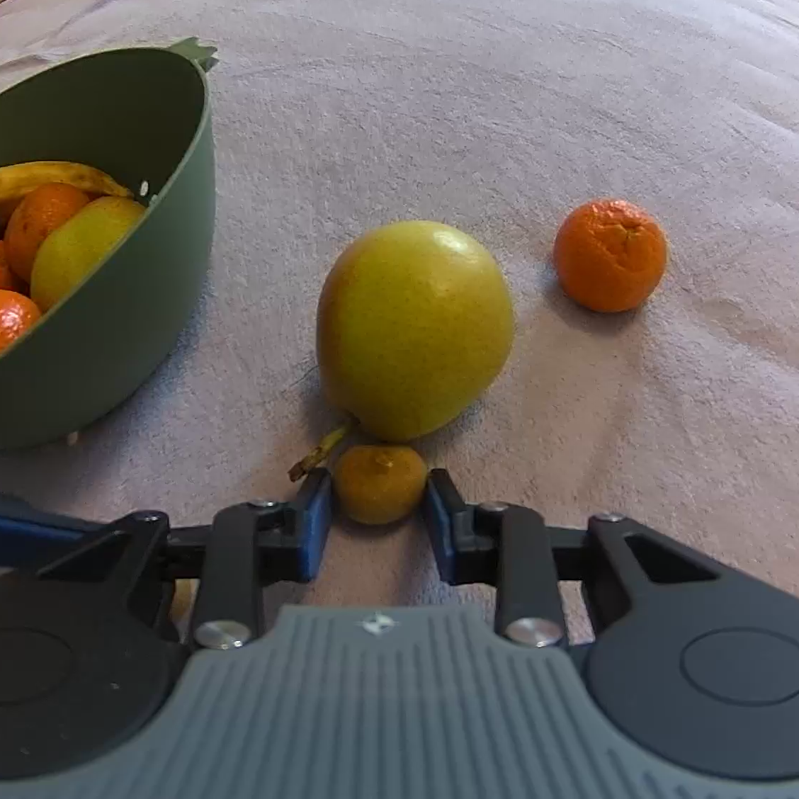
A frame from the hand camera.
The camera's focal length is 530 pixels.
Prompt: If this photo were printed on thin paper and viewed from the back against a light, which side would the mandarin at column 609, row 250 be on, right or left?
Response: left

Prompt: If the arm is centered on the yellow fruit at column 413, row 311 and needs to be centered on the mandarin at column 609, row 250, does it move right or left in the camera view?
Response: right

